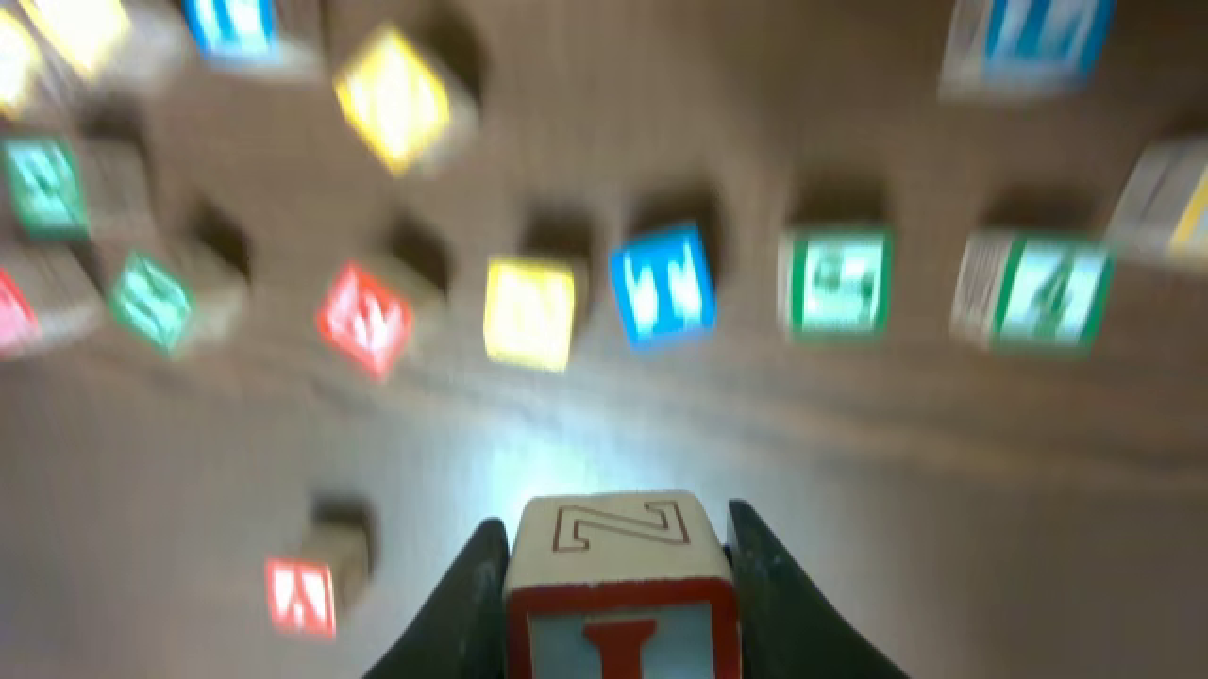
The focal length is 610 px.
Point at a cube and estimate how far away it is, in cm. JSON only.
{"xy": [837, 261], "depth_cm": 19.2}
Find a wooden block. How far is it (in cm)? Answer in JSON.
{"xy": [51, 310], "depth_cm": 24.6}
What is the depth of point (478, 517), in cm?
26.6
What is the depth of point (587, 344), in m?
0.24
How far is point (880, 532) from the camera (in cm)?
24.2
